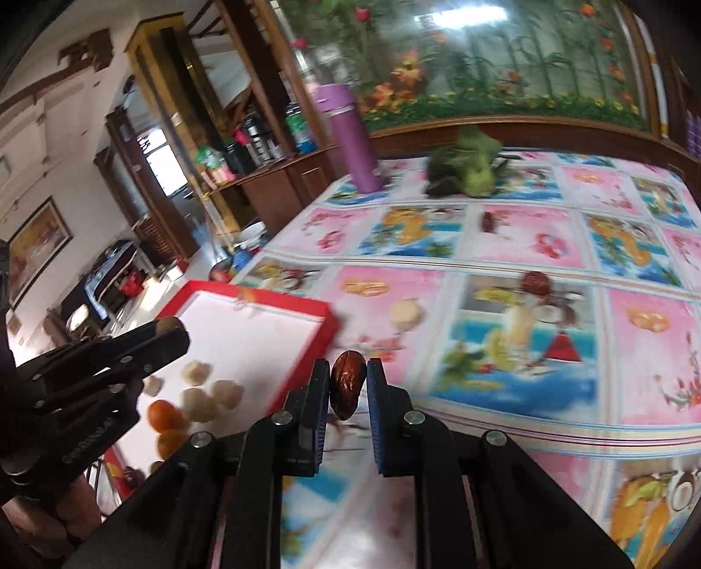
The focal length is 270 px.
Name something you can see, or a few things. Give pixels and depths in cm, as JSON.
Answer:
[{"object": "pale fruit", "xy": [407, 313], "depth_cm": 21.5}, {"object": "dark red date", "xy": [345, 387], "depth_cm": 10.7}, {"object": "darker date", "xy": [489, 221], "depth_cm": 26.9}, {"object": "patterned tablecloth", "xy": [525, 394], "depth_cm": 14.0}]

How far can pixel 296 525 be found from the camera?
0.405 ft

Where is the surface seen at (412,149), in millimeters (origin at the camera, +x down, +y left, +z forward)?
(-686, -309, 1111)

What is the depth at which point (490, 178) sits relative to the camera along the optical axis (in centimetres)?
30.9

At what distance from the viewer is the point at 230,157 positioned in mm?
1422

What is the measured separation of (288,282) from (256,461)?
29.0cm

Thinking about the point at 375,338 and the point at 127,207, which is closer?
the point at 375,338

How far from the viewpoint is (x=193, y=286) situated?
1.173 feet

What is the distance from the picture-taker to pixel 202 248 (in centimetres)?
331.6

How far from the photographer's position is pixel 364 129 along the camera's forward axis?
41.3 cm

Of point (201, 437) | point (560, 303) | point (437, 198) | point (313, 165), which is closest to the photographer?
point (201, 437)

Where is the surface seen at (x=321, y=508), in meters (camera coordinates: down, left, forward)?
(0.133, 0.016, 0.130)

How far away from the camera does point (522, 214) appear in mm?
277

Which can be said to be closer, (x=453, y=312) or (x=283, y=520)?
(x=283, y=520)

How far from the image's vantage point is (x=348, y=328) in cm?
24.3

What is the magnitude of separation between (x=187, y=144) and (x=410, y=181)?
197.1cm

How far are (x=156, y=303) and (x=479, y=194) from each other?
129.86 inches

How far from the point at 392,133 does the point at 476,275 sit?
1.128 metres
